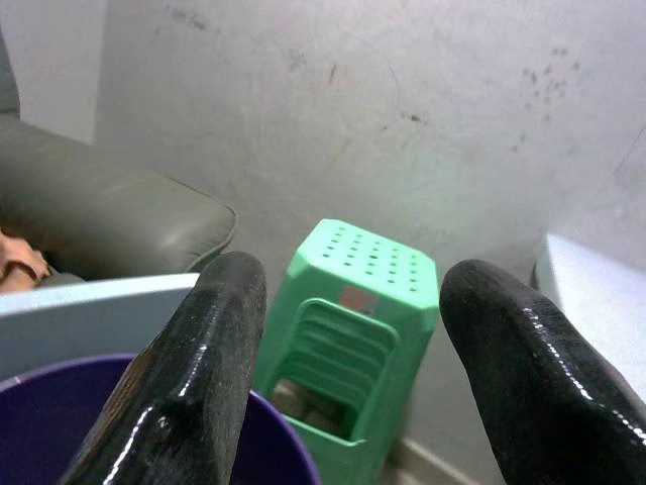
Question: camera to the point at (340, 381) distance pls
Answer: approximately 77.7 cm

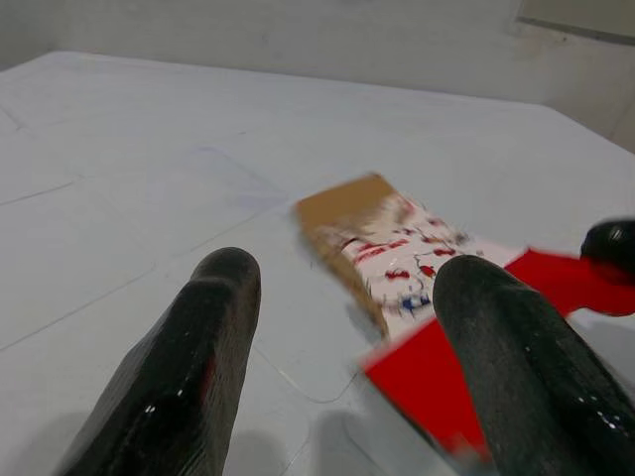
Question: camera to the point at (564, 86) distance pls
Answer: approximately 85.2 cm

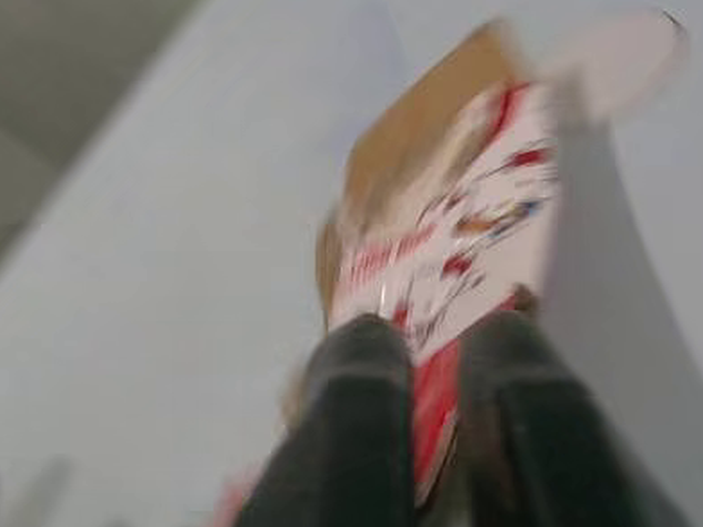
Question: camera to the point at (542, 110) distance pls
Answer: approximately 16.4 cm

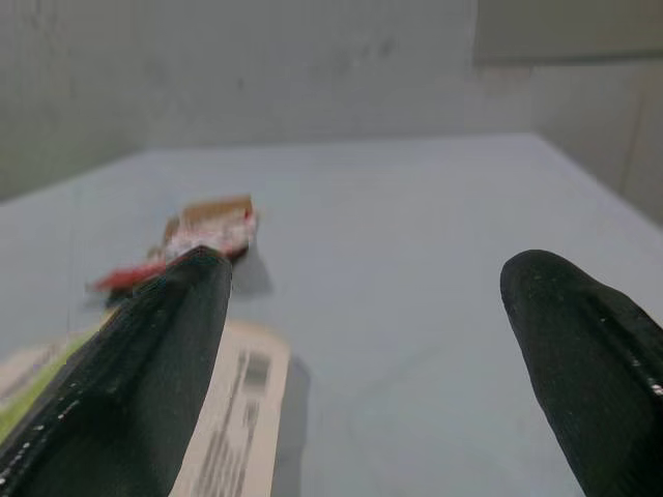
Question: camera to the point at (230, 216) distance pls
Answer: approximately 43.7 cm

